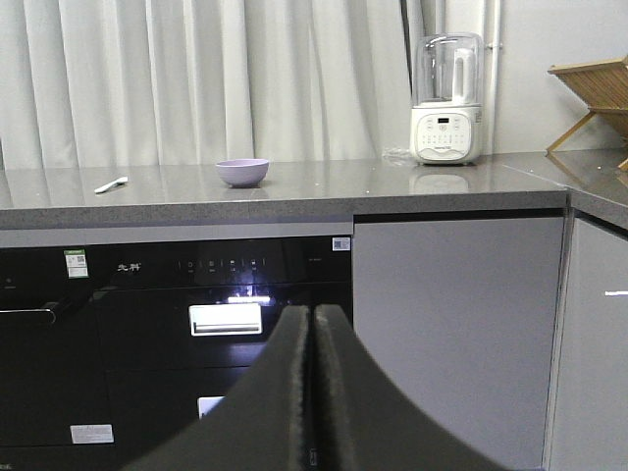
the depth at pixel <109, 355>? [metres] The depth is 1.146m.
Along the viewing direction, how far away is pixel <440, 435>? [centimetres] Depth: 6.8cm.
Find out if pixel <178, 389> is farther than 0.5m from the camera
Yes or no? Yes.
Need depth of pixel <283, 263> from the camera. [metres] It's 1.096m away.
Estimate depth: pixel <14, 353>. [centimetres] About 113.8cm from the camera.
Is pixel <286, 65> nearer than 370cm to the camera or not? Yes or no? Yes.
